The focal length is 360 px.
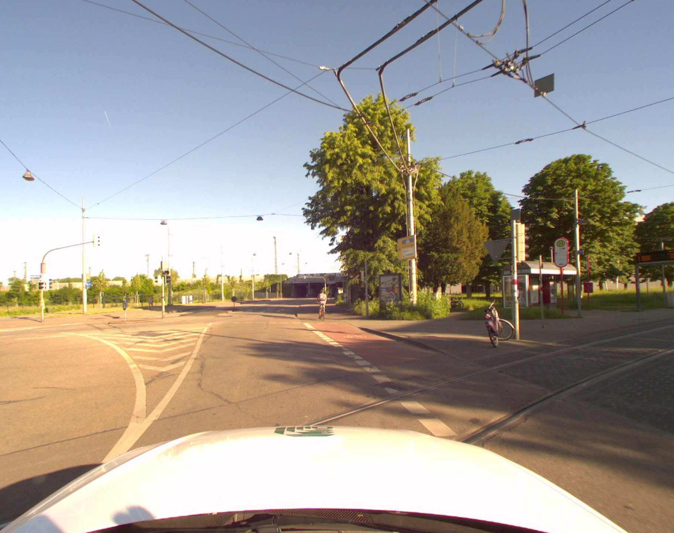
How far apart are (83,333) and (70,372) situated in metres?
7.45

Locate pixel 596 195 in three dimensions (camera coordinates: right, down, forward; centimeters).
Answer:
(2264, -603, 3498)

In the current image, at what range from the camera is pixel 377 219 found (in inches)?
986

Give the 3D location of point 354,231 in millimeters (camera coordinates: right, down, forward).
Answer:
(1181, -2699, 29198)

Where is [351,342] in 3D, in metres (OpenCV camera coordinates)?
(0.37, 2.34, 10.98)

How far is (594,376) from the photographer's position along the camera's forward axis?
6.71 meters

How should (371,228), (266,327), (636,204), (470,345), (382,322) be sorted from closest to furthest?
1. (470,345)
2. (266,327)
3. (382,322)
4. (371,228)
5. (636,204)

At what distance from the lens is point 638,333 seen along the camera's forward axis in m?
12.7

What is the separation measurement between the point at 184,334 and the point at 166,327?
12.0ft

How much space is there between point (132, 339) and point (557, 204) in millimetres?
36694

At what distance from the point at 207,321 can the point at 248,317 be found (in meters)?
4.20

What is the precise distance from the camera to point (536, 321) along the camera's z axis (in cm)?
1585

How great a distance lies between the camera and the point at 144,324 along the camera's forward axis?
1717 centimetres

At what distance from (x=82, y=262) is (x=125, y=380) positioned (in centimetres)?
3090

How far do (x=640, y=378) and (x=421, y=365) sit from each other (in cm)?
347

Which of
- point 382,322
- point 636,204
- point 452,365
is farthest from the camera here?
point 636,204

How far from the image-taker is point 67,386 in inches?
217

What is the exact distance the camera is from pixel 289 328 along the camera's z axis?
16.1m

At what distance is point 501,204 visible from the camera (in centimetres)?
4423

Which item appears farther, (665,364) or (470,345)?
(470,345)

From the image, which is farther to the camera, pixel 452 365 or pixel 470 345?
pixel 470 345

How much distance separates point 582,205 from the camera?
108 ft

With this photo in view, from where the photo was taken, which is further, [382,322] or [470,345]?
[382,322]
